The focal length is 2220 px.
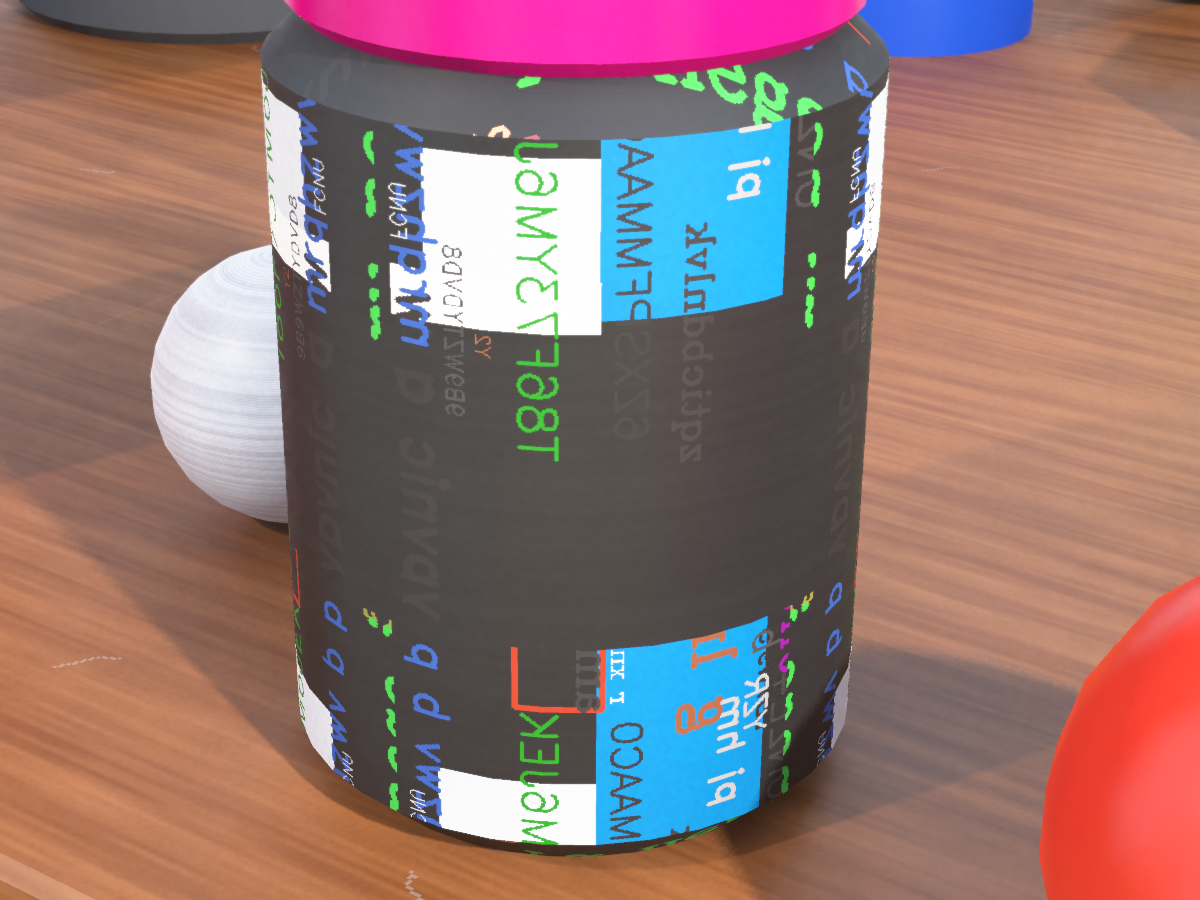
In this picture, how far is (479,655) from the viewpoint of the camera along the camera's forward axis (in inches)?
9.87

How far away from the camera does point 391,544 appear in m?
0.25

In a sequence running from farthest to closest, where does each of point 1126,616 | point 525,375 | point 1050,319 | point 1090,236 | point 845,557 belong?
point 1090,236 → point 1050,319 → point 1126,616 → point 845,557 → point 525,375

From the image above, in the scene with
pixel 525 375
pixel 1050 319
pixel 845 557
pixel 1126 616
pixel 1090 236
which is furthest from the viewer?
pixel 1090 236

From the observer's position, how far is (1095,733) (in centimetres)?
21.2

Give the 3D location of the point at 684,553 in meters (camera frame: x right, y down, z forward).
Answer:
(0.009, 0.011, 0.246)

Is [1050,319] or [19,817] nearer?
[19,817]

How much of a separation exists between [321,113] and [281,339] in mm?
35

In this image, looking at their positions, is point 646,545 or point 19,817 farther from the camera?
point 19,817

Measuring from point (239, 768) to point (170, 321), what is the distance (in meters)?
0.08

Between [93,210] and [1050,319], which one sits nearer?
[1050,319]

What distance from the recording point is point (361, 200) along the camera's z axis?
234mm

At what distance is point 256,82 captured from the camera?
56.6cm

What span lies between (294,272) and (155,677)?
8.0 centimetres

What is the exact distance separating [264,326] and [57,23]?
1.050ft

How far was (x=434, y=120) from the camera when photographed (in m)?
0.23

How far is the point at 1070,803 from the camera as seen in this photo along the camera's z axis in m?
0.21

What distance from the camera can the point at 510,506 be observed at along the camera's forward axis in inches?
9.51

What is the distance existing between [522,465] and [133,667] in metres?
0.09

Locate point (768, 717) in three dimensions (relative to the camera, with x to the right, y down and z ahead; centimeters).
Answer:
(2.0, 3.2, 26.3)

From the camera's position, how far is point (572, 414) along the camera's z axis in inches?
9.30

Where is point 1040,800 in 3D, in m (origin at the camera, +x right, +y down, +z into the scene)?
(0.055, 0.044, 0.280)
